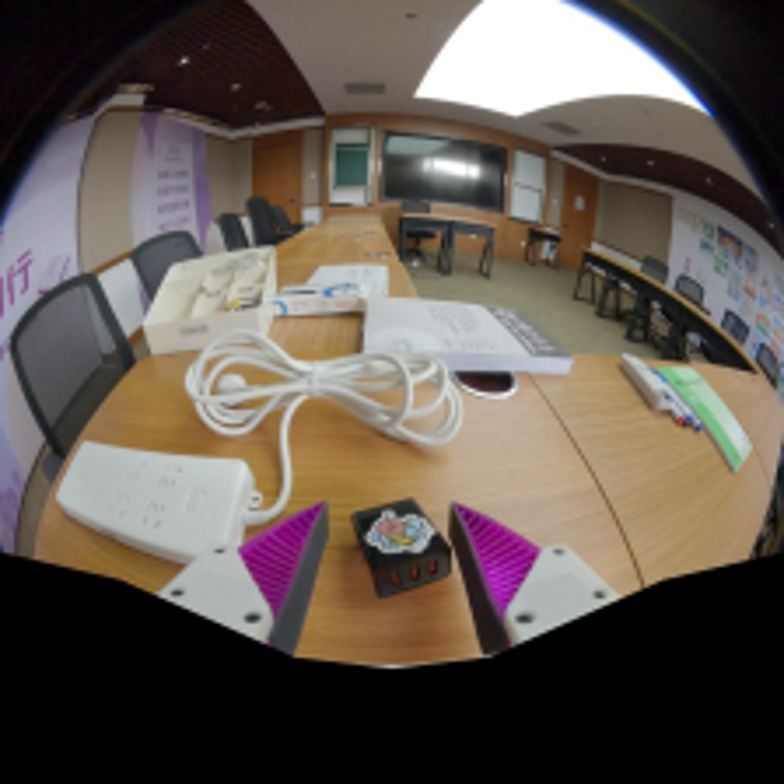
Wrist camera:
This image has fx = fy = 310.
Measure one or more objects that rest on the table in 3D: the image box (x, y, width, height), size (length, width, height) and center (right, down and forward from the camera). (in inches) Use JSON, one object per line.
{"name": "black usb charger", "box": [350, 500, 102, 98], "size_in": [2.1, 1.8, 1.5], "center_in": [0.2, 3.8, 6.6]}

